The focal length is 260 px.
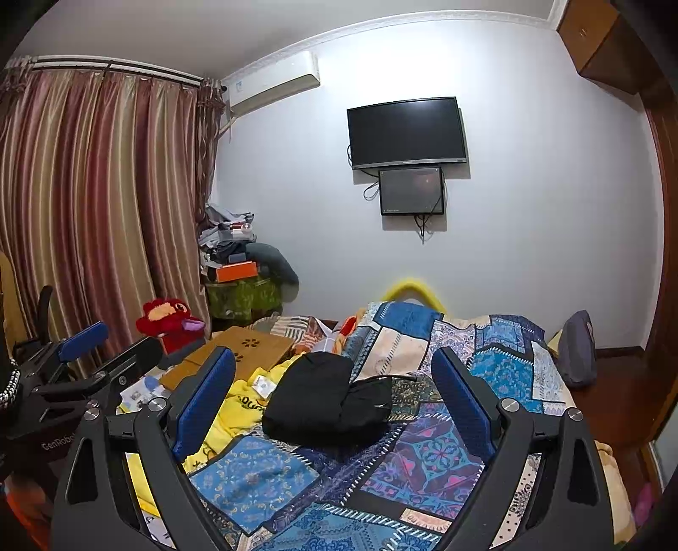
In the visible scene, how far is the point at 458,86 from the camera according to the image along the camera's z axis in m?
1.126

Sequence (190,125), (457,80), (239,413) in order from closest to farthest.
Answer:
(239,413) < (457,80) < (190,125)

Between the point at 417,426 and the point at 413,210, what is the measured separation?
49.01 inches

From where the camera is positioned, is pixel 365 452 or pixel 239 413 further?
pixel 239 413

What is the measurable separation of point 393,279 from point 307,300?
26.39 inches

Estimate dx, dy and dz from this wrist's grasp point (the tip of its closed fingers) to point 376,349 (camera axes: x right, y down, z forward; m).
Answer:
(0.138, 0.170, 0.635)

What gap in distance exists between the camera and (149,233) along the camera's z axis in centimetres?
139.2

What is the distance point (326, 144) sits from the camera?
160.3 centimetres

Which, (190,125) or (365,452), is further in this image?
(190,125)

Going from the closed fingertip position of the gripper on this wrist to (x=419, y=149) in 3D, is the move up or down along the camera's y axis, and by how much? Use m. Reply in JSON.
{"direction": "up", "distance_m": 0.801}

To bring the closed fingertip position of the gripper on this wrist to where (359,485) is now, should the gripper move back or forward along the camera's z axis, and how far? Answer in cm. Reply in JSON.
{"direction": "forward", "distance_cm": 19.8}

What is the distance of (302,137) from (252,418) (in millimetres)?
1762

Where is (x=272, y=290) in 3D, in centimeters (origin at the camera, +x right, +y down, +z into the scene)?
(-42.6, 6.4, 188.2)

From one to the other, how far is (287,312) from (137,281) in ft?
3.848

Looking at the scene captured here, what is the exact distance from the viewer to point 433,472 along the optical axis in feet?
1.083

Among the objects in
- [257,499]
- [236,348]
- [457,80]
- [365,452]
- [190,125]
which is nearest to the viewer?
[257,499]

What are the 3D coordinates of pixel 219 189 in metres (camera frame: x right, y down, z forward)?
(-0.984, -0.819, 2.063)

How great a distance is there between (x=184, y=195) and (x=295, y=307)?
48.07 inches

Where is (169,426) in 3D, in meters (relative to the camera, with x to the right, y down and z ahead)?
(-0.055, 0.049, 0.066)

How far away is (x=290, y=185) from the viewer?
5.864ft

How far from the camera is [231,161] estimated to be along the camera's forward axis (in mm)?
1954

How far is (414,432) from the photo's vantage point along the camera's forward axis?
42.6 cm

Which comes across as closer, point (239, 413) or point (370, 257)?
point (239, 413)

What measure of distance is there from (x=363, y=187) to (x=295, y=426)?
4.785 ft

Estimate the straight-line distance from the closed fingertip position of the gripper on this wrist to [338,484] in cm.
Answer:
38.5

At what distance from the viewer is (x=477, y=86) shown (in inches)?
42.21

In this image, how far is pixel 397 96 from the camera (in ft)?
4.316
